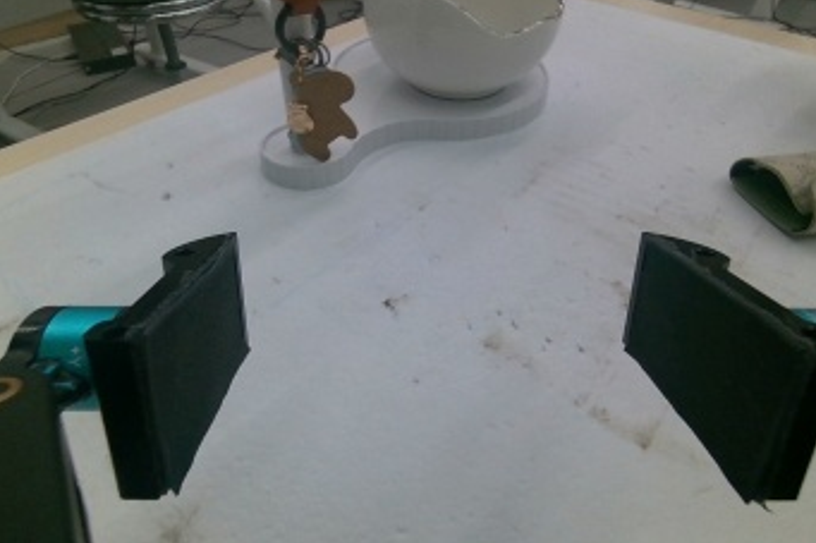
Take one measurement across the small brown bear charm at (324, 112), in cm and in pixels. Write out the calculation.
Real size ≈ 5.2 cm
Edges: (324, 70), (324, 159)
Size in pixels = 159 - 70 = 89 px
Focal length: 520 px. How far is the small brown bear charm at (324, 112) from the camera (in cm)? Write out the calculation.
Depth = focal length * real size / size in pixels = 520 * 5.2 / 89 = 30.4 cm
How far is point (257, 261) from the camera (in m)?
0.268
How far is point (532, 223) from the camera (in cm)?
29.4
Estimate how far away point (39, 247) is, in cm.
27.4
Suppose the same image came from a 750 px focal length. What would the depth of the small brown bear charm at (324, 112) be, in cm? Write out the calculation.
Depth = focal length * real size / size in pixels = 750 * 5.2 / 89 = 43.8 cm
